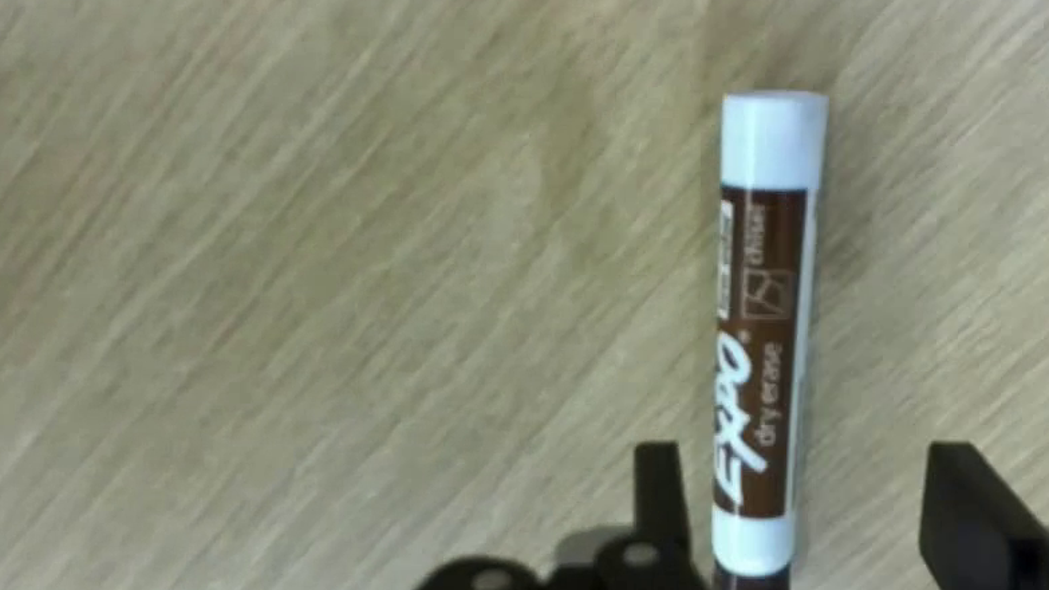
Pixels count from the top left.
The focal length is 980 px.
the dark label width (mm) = 15
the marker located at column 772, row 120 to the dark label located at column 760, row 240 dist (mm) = 22
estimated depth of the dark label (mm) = 179
